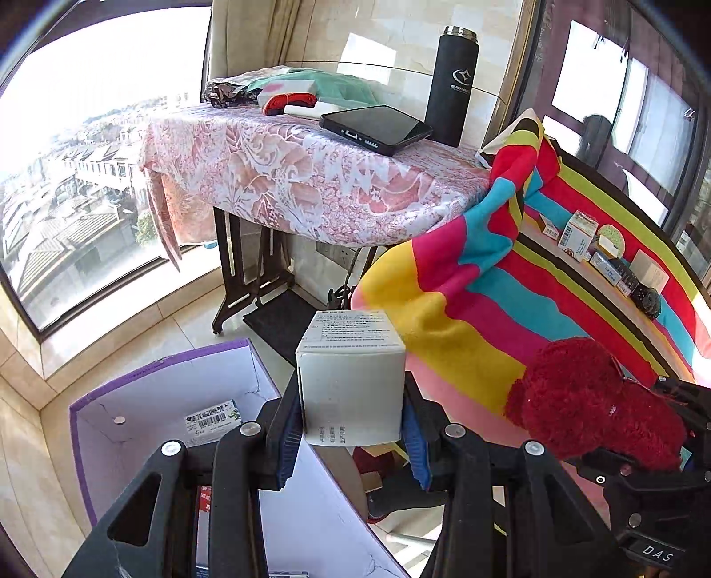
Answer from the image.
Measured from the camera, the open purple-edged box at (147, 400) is 22.8 centimetres away.
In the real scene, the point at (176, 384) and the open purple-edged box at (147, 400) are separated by 4.6 centimetres, point to point.
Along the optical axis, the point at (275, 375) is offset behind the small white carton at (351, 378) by 71.1 centimetres.
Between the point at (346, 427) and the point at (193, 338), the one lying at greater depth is the point at (193, 338).
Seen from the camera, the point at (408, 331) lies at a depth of 16.5 centimetres.
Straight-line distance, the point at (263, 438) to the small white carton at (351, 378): 3.7 centimetres.
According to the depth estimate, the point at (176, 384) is 24.4 centimetres from the camera.
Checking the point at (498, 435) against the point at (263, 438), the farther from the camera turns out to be the point at (498, 435).
